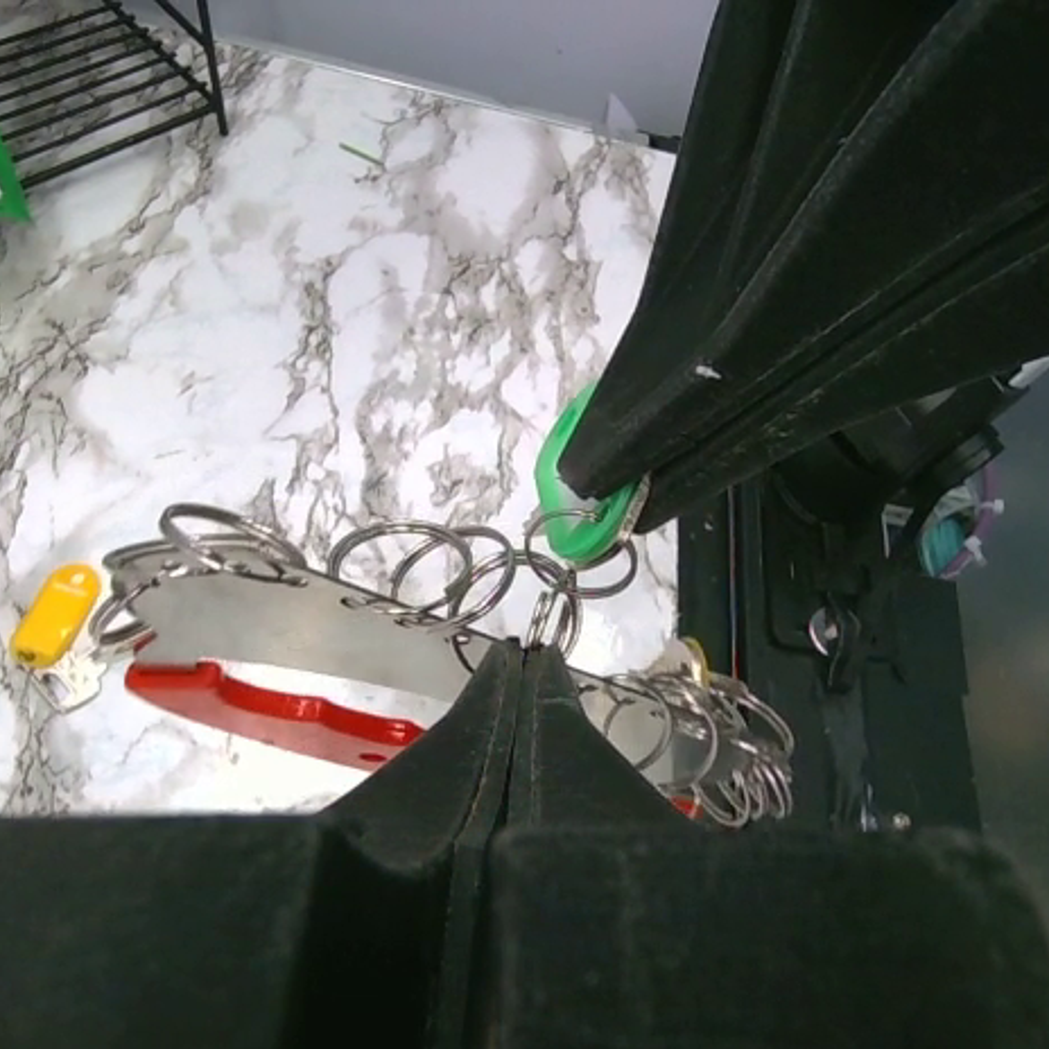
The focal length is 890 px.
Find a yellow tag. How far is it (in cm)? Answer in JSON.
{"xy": [44, 638], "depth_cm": 36.7}
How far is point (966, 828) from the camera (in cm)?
43.4
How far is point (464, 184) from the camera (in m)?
0.54
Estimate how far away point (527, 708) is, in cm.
11.3
